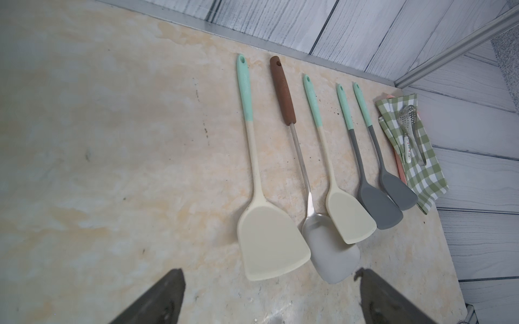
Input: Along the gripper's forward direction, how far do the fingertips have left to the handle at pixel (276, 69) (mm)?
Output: approximately 304 mm
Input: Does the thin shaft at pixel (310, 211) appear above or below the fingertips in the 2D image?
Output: above
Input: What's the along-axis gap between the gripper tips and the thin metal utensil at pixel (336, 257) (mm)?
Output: approximately 132 mm
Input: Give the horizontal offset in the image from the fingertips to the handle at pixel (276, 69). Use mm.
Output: right 20 mm
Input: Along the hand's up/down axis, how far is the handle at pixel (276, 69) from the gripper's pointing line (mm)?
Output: up 95 mm
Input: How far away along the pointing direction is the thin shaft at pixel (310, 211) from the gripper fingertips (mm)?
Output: approximately 187 mm
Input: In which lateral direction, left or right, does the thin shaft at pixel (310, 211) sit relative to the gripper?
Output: right
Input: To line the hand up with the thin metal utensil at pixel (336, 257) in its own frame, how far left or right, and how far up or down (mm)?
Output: right 108 mm, down 149 mm
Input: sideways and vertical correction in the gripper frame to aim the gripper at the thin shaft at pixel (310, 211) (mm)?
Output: right 78 mm, down 109 mm
